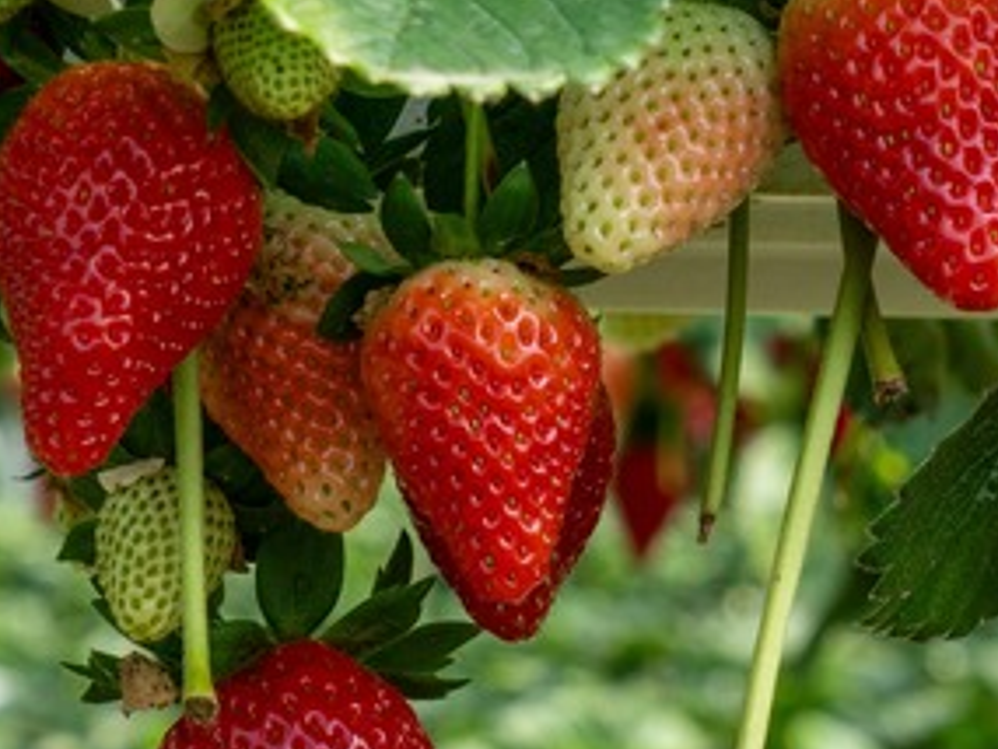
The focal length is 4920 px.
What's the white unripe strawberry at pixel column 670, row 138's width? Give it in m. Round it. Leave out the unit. 0.02
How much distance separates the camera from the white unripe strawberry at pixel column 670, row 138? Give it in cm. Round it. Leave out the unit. 50
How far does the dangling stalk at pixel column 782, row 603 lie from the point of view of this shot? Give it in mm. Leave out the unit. 501
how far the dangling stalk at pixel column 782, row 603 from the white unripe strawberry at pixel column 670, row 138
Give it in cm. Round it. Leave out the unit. 5
